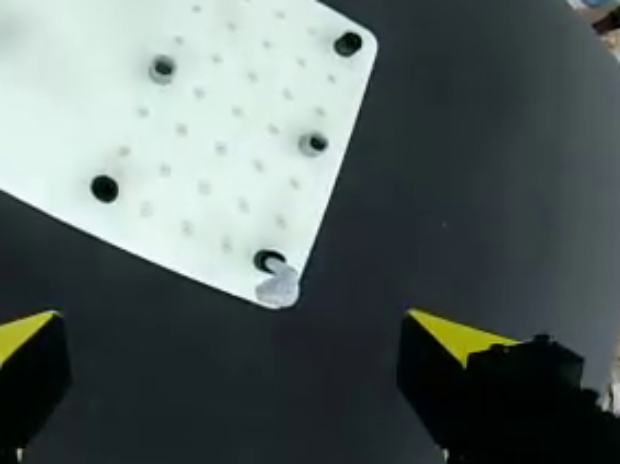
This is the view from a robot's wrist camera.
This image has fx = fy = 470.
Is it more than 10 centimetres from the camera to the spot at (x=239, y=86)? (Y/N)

Y

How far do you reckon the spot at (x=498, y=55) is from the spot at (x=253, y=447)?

29.8 centimetres

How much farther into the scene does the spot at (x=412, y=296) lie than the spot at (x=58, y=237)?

7.9 centimetres

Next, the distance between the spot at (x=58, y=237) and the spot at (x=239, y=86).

11.1 centimetres

